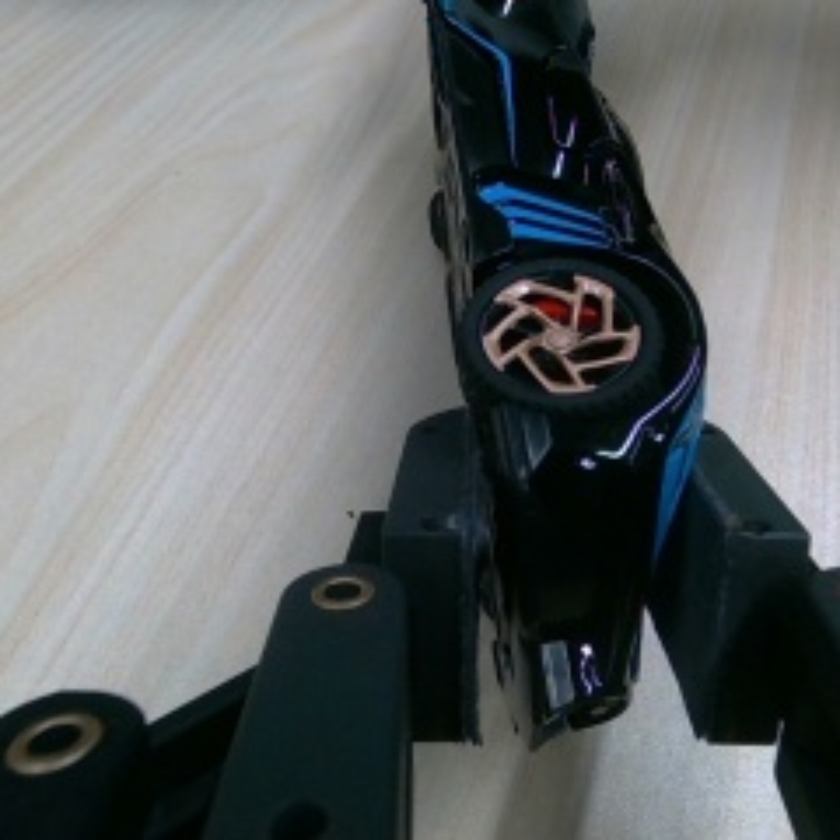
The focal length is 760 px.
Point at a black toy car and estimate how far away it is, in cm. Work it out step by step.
Pixel: (572, 306)
Endpoints: (459, 376), (702, 342)
Span in pixels = sqrt((702 - 459)**2 + (376 - 342)**2) = 245 px
Actual span ~ 2.4 cm
Depth = focal length * actual span / span in pixels = 760 * 2.4 / 245 = 7.4 cm
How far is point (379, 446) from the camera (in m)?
0.149
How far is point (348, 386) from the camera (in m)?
0.157
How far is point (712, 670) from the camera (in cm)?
7.6
